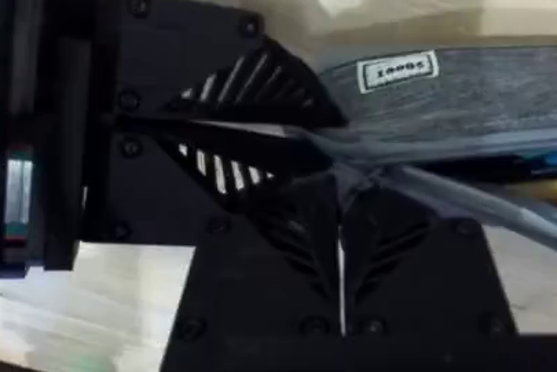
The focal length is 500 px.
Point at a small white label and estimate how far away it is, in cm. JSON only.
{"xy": [383, 72], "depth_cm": 23.4}
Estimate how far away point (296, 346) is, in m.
0.12
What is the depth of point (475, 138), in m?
0.20
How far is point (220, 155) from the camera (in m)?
0.19
